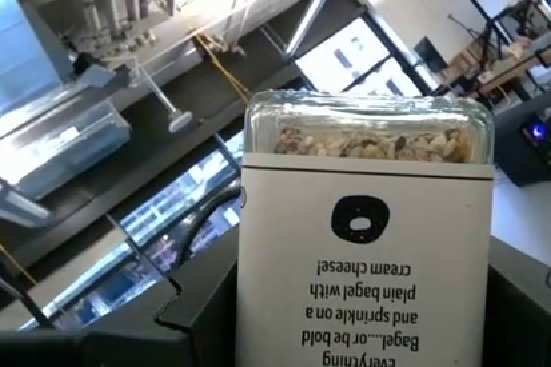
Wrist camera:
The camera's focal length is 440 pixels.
Work out how far the gripper fingertips are from the jar seen at (363,291). -> roughly 3.9 centimetres
